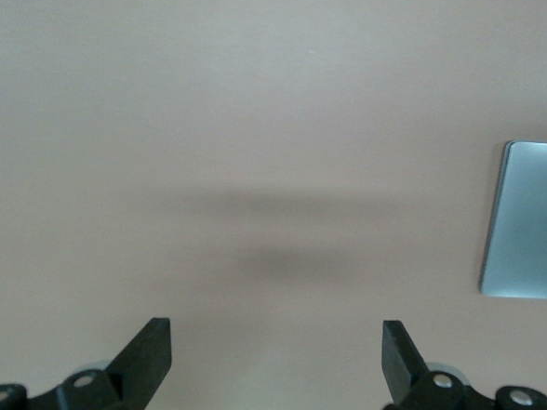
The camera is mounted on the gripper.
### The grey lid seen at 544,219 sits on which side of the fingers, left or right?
Right, judging by the image.

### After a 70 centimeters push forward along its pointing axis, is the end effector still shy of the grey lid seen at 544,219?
no

